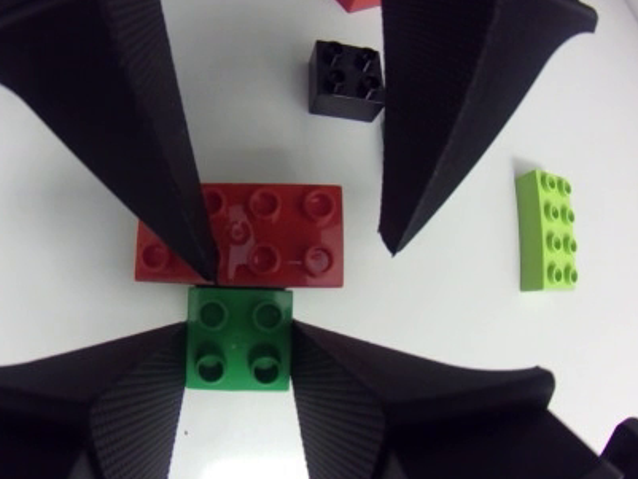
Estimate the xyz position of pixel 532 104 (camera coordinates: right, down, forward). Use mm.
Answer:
(150, -88, 204)

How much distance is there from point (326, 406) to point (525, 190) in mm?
172

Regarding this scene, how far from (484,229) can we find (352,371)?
0.15 metres

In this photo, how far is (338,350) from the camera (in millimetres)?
69

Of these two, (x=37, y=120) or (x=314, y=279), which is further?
(x=37, y=120)

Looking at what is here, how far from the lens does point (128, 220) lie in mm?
136

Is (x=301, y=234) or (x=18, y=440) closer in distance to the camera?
(x=18, y=440)

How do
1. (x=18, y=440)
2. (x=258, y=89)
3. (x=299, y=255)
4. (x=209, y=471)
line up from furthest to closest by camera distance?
1. (x=258, y=89)
2. (x=209, y=471)
3. (x=299, y=255)
4. (x=18, y=440)

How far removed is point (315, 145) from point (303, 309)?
7.2 cm

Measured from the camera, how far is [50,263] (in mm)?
125

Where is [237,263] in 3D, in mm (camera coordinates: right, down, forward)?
(-23, 7, 100)

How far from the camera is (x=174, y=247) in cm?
7.7

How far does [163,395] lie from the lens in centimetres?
6.9

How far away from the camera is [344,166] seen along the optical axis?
0.16 meters

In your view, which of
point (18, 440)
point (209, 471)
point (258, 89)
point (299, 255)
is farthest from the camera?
point (258, 89)

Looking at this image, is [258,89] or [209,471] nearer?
[209,471]

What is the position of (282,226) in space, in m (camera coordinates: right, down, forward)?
(-0.011, -0.004, 0.104)

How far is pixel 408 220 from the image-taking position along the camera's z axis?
0.293 feet

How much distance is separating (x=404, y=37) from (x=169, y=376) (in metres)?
0.10

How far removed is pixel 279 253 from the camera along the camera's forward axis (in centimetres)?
10.0

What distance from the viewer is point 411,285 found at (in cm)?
16.1

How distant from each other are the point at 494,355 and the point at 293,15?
209 millimetres

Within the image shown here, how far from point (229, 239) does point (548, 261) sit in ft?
0.52
